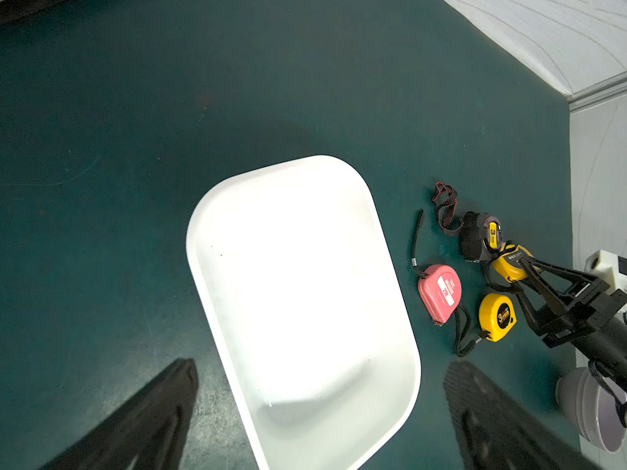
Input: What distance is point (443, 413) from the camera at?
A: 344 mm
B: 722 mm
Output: A
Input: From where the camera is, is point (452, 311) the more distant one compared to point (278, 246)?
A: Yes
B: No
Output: A
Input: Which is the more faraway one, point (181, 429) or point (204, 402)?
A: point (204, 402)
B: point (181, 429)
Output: A
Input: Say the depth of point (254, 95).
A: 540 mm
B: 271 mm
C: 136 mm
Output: B
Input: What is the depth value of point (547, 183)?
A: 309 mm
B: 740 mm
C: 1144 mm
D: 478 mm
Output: D
